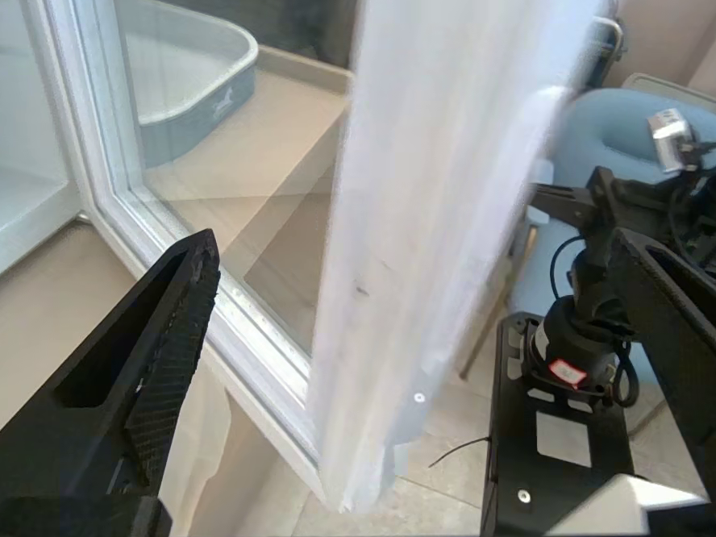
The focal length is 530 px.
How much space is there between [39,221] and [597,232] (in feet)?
1.626

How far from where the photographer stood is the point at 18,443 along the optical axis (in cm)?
7.1

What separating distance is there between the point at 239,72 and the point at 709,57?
168.7 centimetres

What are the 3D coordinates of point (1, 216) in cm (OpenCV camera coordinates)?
(-30.4, -4.4, 45.1)

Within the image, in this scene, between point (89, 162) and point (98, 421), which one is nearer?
point (98, 421)

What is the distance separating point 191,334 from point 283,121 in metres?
0.683

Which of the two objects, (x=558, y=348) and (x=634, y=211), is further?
(x=558, y=348)

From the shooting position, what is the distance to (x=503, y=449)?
527 mm

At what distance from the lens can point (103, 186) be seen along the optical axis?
1.474 ft

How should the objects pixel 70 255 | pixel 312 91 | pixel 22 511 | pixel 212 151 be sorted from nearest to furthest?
pixel 22 511 < pixel 70 255 < pixel 212 151 < pixel 312 91

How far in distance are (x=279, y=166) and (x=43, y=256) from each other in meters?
0.282

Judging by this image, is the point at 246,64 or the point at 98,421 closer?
the point at 98,421

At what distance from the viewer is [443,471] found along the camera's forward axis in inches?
57.48

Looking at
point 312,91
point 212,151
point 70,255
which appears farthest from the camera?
point 312,91

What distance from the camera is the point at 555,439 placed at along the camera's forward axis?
0.547 meters

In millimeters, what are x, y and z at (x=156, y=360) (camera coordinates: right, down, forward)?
(-34, 15, 89)

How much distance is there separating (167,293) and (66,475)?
1.62 inches

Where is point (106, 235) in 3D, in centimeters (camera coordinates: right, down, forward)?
(-22.9, -3.1, 48.1)

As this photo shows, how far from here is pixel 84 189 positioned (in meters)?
0.447

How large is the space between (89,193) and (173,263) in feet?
1.281

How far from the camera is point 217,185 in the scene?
0.615m

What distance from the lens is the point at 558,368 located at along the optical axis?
1.896ft

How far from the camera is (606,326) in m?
0.529
